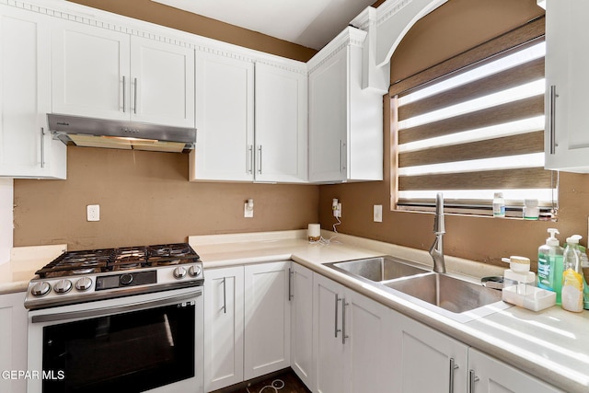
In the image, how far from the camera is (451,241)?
5.30 ft

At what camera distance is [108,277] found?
1.46 metres

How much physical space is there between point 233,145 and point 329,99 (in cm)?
81

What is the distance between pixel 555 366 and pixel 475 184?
1.05 meters

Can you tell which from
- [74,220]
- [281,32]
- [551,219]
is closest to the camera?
[551,219]

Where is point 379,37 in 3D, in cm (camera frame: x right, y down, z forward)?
(57, -107, 191)

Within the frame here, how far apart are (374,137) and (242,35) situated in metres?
1.51

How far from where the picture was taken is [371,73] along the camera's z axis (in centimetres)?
196

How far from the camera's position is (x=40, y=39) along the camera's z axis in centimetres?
161

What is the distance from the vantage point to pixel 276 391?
1.90 meters

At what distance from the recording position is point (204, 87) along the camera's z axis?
2029mm

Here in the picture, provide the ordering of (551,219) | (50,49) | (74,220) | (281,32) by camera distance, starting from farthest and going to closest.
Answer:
(281,32), (74,220), (50,49), (551,219)

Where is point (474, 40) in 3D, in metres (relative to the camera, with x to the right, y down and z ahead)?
(0.96, -0.83, 1.51)

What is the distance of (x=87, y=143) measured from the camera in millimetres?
1861

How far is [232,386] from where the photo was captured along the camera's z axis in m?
1.88

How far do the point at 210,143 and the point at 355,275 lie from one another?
53.6 inches

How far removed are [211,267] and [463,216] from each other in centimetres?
151

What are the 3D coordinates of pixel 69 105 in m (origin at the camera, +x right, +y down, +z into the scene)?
(-1.33, -0.54, 1.67)

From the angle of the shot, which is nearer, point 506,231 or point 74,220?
point 506,231

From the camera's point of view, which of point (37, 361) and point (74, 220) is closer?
point (37, 361)

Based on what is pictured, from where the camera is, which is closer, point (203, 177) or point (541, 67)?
point (541, 67)

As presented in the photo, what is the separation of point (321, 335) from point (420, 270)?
690 millimetres

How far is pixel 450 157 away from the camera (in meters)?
1.69
